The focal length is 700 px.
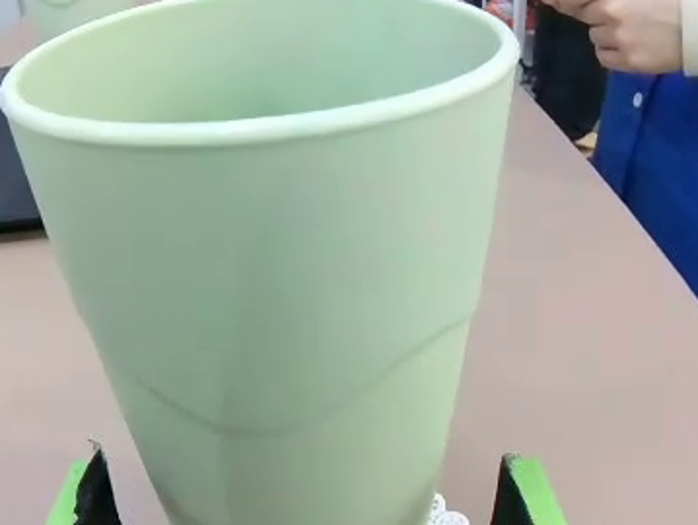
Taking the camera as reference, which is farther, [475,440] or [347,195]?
[475,440]

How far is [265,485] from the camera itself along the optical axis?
0.120 meters

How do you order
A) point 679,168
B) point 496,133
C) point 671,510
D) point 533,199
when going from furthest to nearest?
1. point 679,168
2. point 533,199
3. point 671,510
4. point 496,133

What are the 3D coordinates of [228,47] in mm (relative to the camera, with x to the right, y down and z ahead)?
(-27, -49, 153)

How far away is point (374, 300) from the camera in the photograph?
97mm

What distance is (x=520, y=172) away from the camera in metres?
0.424

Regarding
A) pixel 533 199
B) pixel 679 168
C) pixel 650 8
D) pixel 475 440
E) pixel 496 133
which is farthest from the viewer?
pixel 679 168

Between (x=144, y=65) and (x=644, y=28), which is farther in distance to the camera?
(x=644, y=28)

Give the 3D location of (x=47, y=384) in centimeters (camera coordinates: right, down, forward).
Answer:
(-12.6, 5.1, 27.4)

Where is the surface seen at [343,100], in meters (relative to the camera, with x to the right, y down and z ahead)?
(-0.001, -0.036, 0.153)

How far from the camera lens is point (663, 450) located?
0.237 meters

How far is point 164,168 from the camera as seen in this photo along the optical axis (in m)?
0.081

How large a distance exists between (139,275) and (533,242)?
292 mm

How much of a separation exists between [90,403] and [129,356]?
175 mm

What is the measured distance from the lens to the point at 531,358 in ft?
0.925

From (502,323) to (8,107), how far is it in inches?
9.62

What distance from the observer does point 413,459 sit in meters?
0.131

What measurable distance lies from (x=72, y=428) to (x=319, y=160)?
215mm

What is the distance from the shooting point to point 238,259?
0.089 meters

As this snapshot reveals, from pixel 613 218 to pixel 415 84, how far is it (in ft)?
0.889

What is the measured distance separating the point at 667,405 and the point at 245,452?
0.666 feet

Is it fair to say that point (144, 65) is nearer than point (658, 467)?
Yes

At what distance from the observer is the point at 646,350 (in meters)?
0.284
